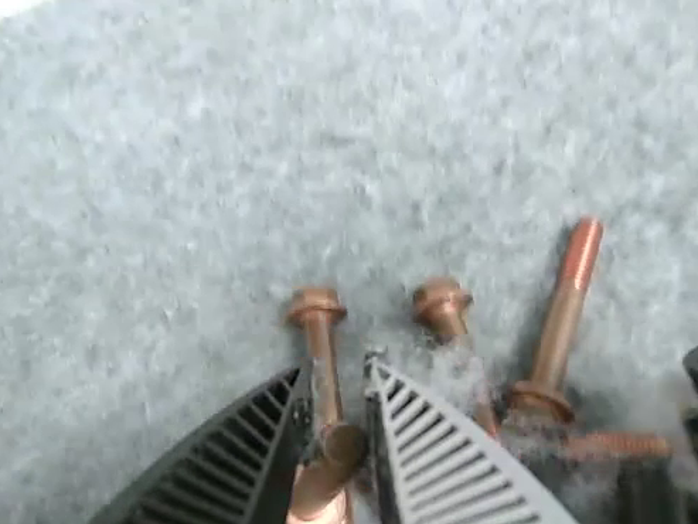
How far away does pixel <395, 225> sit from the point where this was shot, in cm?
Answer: 23.0 centimetres
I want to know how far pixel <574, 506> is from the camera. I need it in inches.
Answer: 6.9 inches
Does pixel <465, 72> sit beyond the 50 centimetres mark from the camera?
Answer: nope
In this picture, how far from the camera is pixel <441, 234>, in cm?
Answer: 22.6 centimetres
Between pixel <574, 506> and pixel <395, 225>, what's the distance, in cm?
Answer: 10.7 centimetres
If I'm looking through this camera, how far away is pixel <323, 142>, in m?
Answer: 0.255 metres
